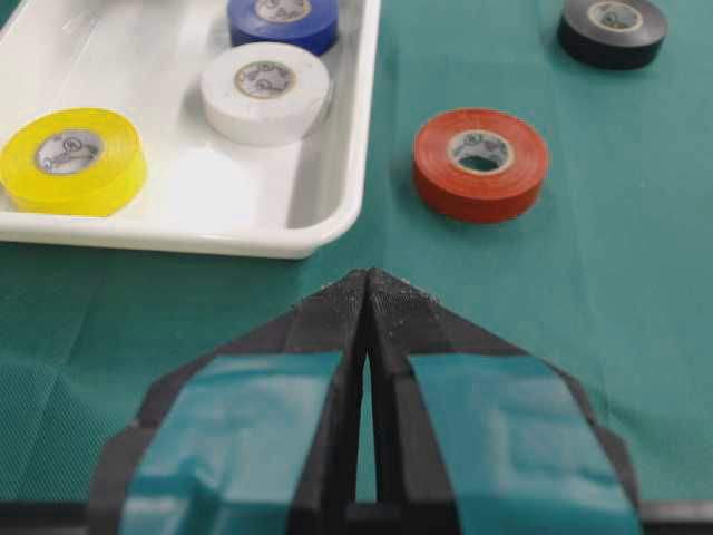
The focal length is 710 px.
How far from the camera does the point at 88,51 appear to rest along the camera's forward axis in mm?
423

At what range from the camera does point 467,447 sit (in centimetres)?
7.5

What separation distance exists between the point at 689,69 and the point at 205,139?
292 mm

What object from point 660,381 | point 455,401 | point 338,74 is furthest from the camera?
point 338,74

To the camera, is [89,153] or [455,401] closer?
[455,401]

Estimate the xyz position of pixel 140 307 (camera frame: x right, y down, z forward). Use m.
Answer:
(-0.086, 0.019, 0.302)

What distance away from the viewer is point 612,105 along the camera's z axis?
40.2cm

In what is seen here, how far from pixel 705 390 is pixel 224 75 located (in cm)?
27.8

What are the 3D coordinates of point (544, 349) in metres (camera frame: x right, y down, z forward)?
(0.082, 0.035, 0.291)

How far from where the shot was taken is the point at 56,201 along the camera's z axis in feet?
1.007

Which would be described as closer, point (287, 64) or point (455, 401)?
point (455, 401)

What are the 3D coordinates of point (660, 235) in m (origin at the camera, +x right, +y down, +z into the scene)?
(0.150, -0.013, 0.335)

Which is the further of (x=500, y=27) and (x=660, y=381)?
(x=500, y=27)

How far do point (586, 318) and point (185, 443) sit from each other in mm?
256

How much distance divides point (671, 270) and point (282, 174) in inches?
7.43

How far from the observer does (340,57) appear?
42.0 cm

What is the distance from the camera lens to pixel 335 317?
114 millimetres

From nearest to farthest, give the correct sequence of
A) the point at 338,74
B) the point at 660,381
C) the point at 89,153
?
the point at 660,381
the point at 89,153
the point at 338,74

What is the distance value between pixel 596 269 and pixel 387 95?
0.514 ft

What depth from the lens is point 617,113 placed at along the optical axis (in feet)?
1.302

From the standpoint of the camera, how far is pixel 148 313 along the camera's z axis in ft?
0.982

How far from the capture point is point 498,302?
0.307 metres

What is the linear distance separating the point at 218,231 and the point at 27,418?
102mm
